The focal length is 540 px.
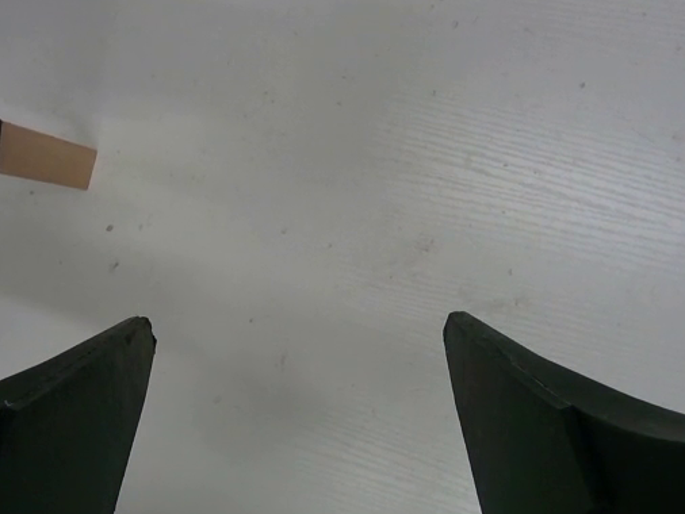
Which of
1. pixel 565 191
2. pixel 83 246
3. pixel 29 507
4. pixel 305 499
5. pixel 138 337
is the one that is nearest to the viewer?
pixel 29 507

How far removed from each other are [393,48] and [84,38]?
223 millimetres

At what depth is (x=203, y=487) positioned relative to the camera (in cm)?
36.4

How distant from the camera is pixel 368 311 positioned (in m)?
0.34

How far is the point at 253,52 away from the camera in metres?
0.35

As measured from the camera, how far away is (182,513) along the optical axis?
0.37m

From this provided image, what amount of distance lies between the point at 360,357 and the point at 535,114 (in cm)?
18.5

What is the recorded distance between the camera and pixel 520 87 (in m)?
0.33

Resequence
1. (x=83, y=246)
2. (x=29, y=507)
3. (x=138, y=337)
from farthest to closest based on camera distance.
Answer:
(x=83, y=246), (x=138, y=337), (x=29, y=507)

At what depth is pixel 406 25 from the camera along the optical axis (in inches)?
13.34

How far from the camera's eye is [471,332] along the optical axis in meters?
0.13

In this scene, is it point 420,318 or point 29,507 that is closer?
point 29,507

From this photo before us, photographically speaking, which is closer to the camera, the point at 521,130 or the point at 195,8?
the point at 521,130

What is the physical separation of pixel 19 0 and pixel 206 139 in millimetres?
187

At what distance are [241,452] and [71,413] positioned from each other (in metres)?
0.28

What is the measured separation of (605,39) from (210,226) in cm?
27.1

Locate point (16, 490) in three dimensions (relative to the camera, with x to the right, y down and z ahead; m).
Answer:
(-0.051, 0.037, 0.081)

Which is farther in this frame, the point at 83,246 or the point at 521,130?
the point at 83,246

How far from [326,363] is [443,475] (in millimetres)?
101

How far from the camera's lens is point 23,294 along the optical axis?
385 mm

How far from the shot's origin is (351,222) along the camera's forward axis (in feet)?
1.13

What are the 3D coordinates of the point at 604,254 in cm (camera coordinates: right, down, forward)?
(15.4, -0.1, 32.2)

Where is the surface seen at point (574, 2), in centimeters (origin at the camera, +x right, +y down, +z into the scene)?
(13.8, -15.2, 32.3)
